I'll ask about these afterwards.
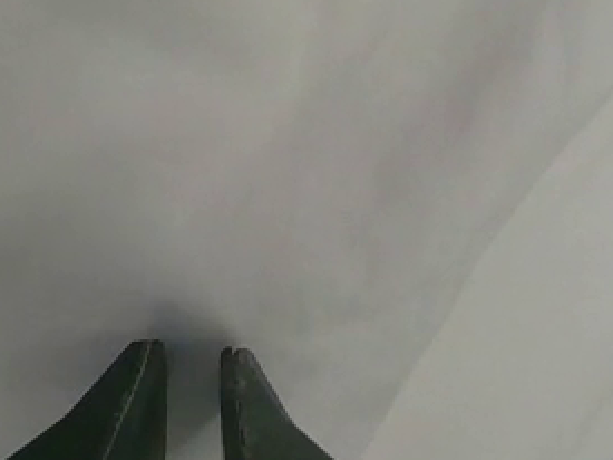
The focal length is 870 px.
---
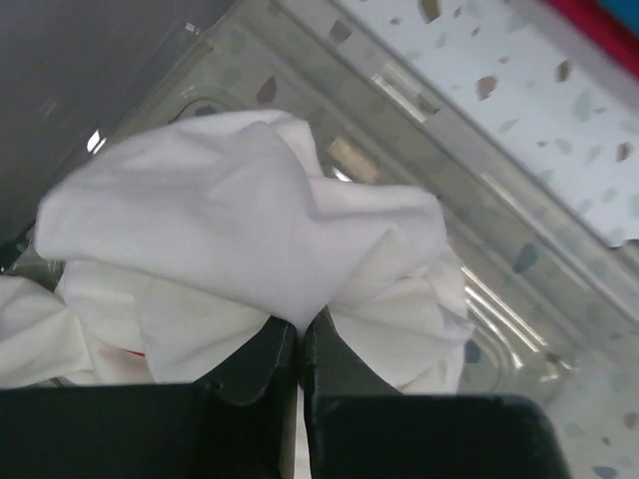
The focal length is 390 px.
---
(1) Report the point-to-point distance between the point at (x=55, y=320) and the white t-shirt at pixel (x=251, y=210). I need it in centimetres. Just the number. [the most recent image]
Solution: 18.7
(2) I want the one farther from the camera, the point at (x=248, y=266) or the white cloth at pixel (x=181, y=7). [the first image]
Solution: point at (x=248, y=266)
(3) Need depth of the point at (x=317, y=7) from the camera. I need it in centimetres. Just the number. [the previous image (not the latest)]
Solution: 14.4
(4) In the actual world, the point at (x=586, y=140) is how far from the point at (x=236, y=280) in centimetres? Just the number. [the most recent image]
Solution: 25.0
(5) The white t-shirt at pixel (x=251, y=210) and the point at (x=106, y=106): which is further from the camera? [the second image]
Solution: point at (x=106, y=106)
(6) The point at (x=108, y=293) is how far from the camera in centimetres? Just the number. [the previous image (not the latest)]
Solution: 15.0
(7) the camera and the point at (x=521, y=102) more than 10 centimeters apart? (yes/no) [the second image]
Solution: yes
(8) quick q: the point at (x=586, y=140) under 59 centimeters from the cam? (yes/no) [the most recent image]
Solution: yes
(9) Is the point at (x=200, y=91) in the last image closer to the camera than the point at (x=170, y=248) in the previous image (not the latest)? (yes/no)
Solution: no
